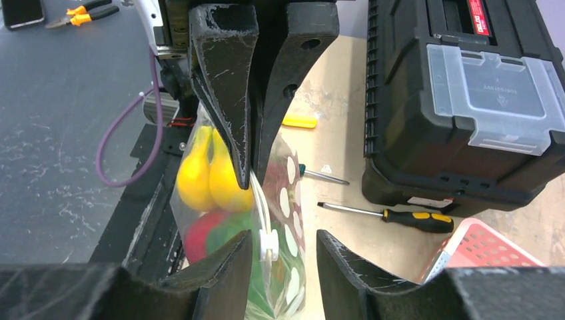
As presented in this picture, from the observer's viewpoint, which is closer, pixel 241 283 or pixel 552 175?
pixel 241 283

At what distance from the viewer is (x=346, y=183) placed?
466 millimetres

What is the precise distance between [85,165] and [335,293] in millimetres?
504

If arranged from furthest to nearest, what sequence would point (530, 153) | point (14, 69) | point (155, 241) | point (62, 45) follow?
point (62, 45)
point (14, 69)
point (155, 241)
point (530, 153)

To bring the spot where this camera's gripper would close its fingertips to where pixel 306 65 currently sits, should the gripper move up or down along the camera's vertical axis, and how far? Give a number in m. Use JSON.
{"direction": "up", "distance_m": 0.079}

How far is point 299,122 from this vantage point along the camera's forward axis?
1.671 feet

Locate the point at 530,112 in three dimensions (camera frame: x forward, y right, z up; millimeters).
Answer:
(284, 241, 51)

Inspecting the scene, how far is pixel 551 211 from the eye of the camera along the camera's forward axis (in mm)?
463

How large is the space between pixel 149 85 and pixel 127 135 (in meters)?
0.113

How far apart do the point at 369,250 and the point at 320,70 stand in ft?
1.181

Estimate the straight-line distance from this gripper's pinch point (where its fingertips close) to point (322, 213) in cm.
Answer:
30.4

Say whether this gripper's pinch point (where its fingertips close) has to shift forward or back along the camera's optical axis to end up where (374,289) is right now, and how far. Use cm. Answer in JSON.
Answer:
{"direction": "back", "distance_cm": 7.5}

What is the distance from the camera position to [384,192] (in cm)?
40.1

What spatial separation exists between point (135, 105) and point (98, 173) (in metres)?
0.139

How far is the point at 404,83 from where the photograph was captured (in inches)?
13.21

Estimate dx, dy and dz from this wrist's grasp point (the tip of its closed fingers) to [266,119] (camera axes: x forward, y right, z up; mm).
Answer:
(5, -9, 59)

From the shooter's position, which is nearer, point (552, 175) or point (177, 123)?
point (552, 175)

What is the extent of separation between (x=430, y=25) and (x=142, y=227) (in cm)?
46.7

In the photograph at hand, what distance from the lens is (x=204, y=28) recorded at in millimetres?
93

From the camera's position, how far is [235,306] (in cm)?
9.4

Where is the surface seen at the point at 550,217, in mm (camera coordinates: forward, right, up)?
(458, 421, -87)

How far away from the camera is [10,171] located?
445 millimetres

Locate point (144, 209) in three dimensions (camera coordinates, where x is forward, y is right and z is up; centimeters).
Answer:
(42.7, -21.3, -6.8)

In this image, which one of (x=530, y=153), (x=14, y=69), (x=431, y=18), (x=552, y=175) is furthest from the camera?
(x=14, y=69)

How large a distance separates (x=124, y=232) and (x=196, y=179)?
222 mm

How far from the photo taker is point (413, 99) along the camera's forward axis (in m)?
0.299

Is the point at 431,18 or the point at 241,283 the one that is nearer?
the point at 241,283
